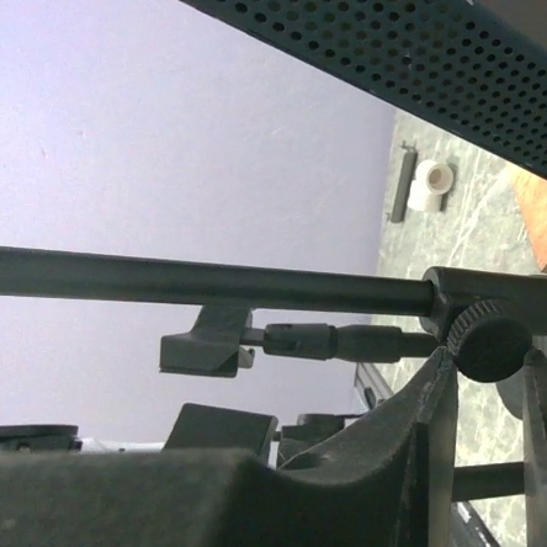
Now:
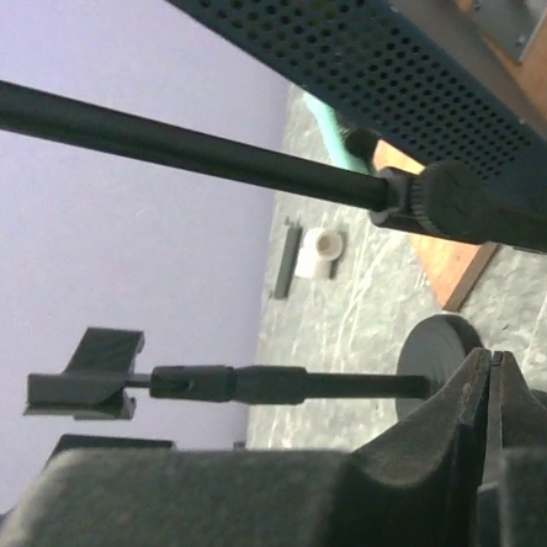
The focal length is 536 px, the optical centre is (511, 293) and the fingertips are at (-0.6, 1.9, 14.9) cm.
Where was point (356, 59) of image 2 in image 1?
[428, 59]
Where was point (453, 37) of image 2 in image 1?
out of view
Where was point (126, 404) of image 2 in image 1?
[244, 357]
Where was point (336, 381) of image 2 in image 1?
[428, 340]
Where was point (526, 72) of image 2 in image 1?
out of view
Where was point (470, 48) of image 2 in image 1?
out of view
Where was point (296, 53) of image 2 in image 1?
[360, 58]
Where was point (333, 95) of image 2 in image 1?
[405, 98]
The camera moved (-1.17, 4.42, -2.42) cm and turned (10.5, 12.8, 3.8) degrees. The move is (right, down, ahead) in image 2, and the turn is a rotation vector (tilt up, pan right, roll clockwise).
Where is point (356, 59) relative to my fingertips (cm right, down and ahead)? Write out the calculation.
Same point in image 1: (428, 59)
Lens distortion: small
Without the rotation = (428, 59) rotated by (-10.5, -12.8, -3.8) degrees = (295, 168)
Parallax in y = 168 - 59 = 109 px
Pixels from centre = 168 - 293 = -125 px
Depth = (focal length · move down - pixels from centre · move ahead) / parallax = (536 · 4.42 - (-125) · (-2.42)) / 109 = (2369.12 - 302.5) / 109 = 2066.62 / 109 = 19.0 cm
Right of the camera = (x - centre x) · depth / focal length = (356 - 511) · 19.0 / 536 = -5.5 cm
Down from the camera = (y - centre y) · depth / focal length = (59 - 293) · 19.0 / 536 = -8.3 cm
Offset = (right, down, depth) - fingertips = (-5.5, -8.3, 19.0) - (-0.6, 1.9, 14.9) = (-4.9, -10.2, 4.1) cm
If I closed now, would that point be between the fingertips? no
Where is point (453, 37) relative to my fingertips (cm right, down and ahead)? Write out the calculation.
Same point in image 1: out of view, so can't triangulate
Depth ≈ 25.3 cm
Right of the camera = (x - centre x) · depth / focal length = (453 - 511) · 25.3 / 536 = -2.7 cm
Down from the camera = (y - centre y) · depth / focal length = (37 - 293) · 25.3 / 536 = -12.1 cm
Offset = (right, down, depth) - fingertips = (-2.7, -12.1, 25.3) - (-0.6, 1.9, 14.9) = (-2.1, -14.0, 10.4) cm
If I closed now, would that point be between the fingertips? no
